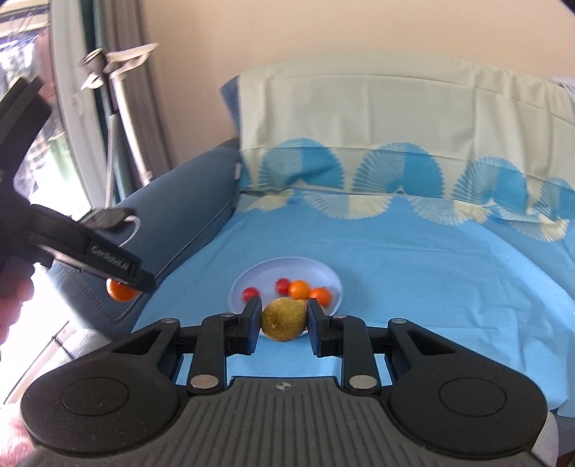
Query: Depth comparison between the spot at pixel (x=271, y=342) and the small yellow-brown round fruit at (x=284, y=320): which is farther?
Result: The spot at pixel (x=271, y=342)
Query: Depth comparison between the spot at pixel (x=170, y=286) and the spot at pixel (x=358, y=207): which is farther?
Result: The spot at pixel (x=358, y=207)
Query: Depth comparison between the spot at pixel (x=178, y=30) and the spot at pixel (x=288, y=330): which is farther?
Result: The spot at pixel (x=178, y=30)
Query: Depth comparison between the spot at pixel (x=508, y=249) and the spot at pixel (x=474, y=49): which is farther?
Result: The spot at pixel (x=474, y=49)
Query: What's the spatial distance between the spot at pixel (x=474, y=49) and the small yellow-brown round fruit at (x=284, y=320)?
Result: Roughly 0.952 metres
